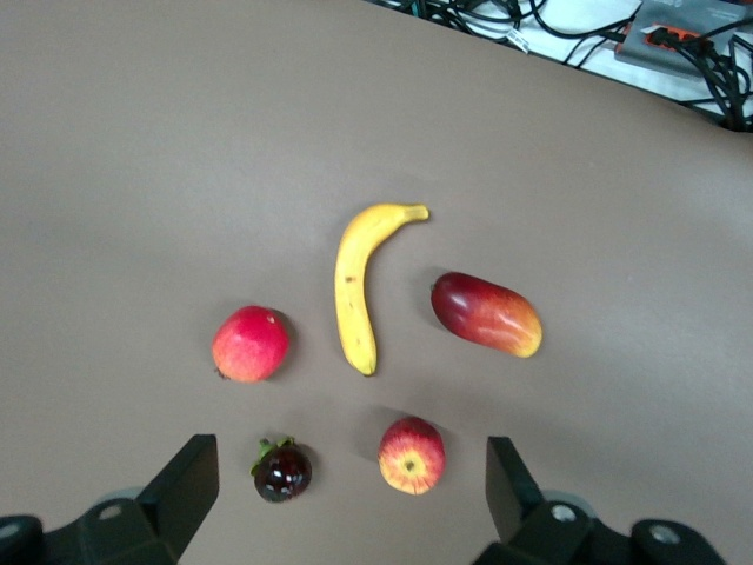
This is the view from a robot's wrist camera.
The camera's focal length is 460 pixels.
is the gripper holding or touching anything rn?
No, nothing
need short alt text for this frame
Assorted fruit on a plain surface below a robot gripper
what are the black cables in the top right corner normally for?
They carry power or signals between pieces of equipment.
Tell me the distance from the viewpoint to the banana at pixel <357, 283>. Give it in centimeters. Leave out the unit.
47.6
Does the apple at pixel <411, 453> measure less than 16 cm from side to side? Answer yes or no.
yes
